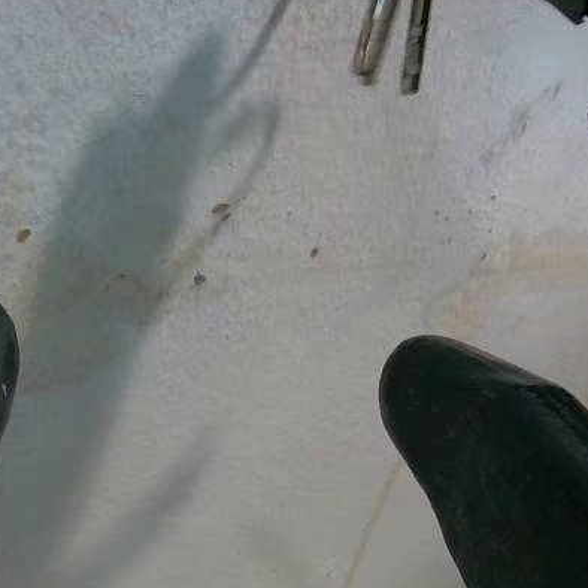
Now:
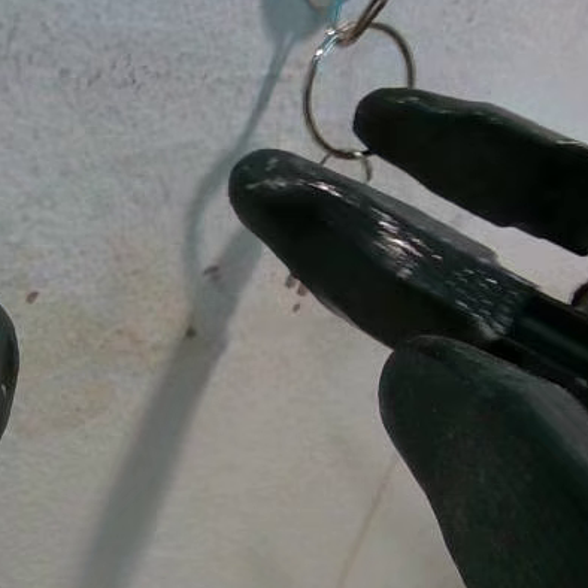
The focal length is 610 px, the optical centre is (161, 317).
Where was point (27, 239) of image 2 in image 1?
[16, 168]
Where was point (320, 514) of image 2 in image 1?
[340, 476]
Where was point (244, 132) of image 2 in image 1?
[254, 48]
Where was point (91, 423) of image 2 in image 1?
[95, 377]
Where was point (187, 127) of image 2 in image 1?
[191, 41]
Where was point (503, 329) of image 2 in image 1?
moved
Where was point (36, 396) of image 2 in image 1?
[33, 347]
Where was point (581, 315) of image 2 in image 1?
moved
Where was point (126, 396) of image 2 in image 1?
[131, 348]
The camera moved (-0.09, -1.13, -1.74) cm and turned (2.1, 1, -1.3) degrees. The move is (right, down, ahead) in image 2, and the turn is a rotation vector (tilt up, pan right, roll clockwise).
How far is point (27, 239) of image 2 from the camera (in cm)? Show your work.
Same point in image 1: (16, 168)
Lens distortion: small
Corrected for the turn = (16, 168) rotated by (-2.1, -1, 1.3) degrees = (9, 188)
Disparity in y = 188 - 239 = -51 px
Pixels from centre = 188 - 317 = -129 px
Depth = (focal length * move down - pixels from centre * move ahead) / disparity = (610 * (-1.13) - (-129) * (-1.74)) / (-51) = (-689.3 - 224.46) / (-51) = -913.76 / (-51) = 17.9 cm
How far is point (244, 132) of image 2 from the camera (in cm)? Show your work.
Same point in image 1: (254, 48)
Lens distortion: small
Corrected for the turn = (254, 48) rotated by (-2.1, -1, 1.3) degrees = (248, 77)
Disparity in y = 77 - 132 = -55 px
Pixels from centre = 77 - 317 = -240 px
Depth = (focal length * move down - pixels from centre * move ahead) / disparity = (610 * (-1.13) - (-240) * (-1.74)) / (-55) = (-689.3 - 417.6) / (-55) = -1106.9 / (-55) = 20.1 cm
